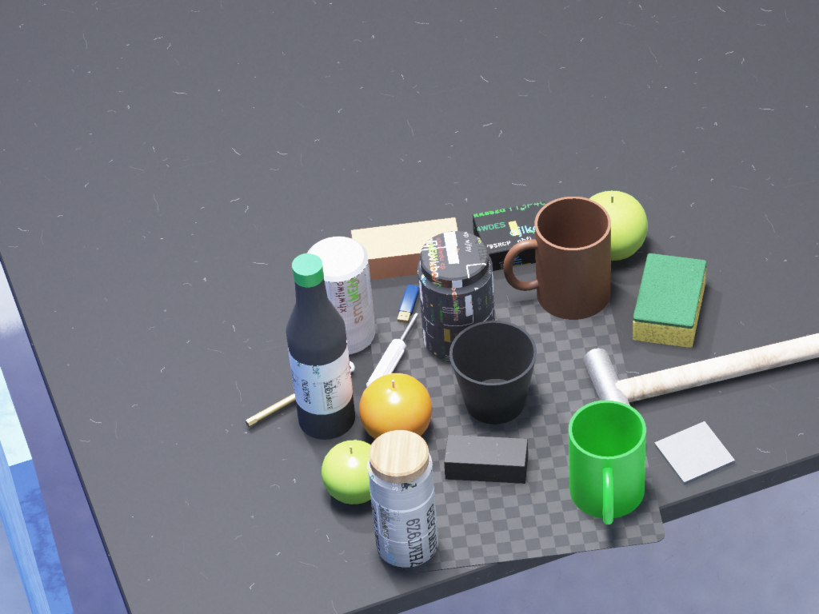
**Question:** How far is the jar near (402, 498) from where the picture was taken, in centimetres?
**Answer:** 228 centimetres

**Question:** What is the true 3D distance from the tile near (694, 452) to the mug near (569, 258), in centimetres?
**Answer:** 25 centimetres

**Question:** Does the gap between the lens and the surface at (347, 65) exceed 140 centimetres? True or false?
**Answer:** True

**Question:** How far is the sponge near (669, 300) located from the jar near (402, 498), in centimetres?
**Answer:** 43 centimetres

